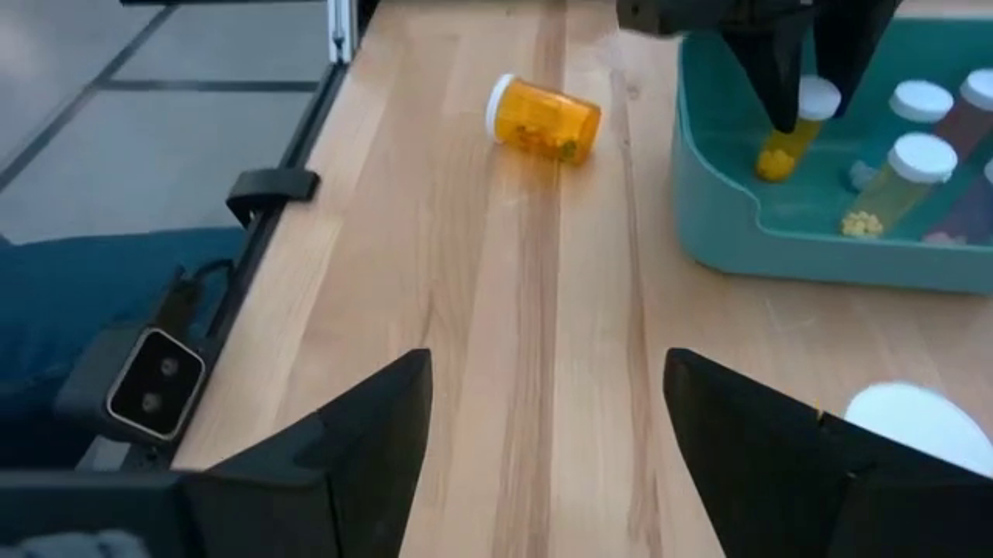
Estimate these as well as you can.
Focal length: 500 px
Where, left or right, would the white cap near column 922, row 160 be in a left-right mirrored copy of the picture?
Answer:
Left
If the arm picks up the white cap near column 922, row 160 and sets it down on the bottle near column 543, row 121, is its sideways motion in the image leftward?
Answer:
Yes
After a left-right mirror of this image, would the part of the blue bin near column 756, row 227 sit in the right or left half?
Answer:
Left
